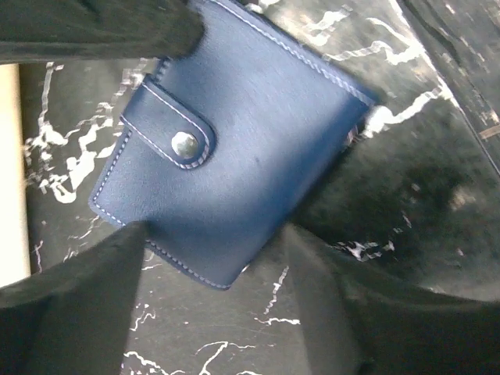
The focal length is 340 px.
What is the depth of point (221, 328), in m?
0.185
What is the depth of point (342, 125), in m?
0.122
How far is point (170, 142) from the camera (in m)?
0.134
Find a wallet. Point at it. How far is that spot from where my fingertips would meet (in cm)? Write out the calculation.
Where the fingertips would meet: pixel (213, 231), depth ≈ 14.9 cm
Wallet: pixel (242, 115), depth ≈ 12.8 cm
Ahead = object depth − fingertip depth = 12.8 − 14.9 = -2.1 cm
Right of the fingertips ≈ 1.1 cm
Down from the fingertips ≈ -4.6 cm
Total distance = √(ahead² + right² + down²) = √((-2.1)² + 1.1² + (-4.6)²) = 5.2 cm
